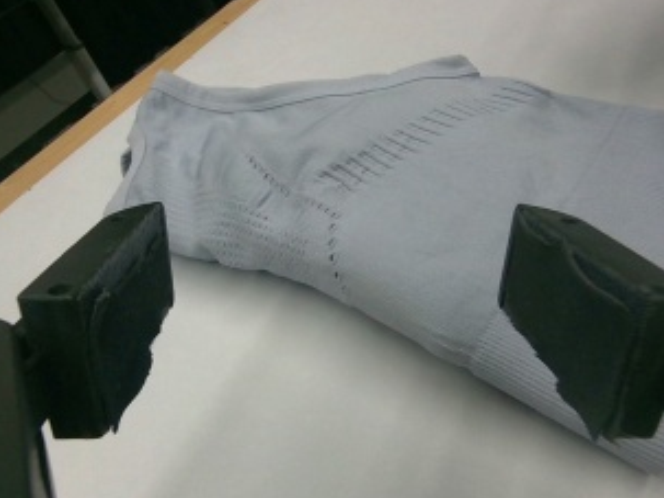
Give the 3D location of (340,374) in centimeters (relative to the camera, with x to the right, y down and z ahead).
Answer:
(0.3, 4.9, 18.5)

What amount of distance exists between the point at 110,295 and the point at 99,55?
196.2cm

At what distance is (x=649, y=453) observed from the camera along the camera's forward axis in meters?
0.136

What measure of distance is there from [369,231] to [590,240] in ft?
0.297

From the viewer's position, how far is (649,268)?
8.1cm

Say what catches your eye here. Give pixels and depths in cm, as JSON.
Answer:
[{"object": "garment", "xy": [454, 198], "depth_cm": 18.2}]

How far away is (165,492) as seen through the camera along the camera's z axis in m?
0.168

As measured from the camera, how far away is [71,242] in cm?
29.2

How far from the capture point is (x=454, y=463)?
0.153 m

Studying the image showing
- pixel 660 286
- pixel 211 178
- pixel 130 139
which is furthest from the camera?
pixel 130 139

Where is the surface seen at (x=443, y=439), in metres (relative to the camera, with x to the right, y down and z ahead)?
(0.037, 0.063, 0.159)

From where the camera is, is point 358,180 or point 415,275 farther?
point 358,180

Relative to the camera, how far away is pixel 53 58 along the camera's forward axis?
156.4 cm

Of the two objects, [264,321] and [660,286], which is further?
[264,321]

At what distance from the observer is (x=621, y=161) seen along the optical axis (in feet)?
0.656

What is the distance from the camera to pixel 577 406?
0.285 ft

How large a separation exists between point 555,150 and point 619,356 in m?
0.149

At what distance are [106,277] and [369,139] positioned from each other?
0.150 metres
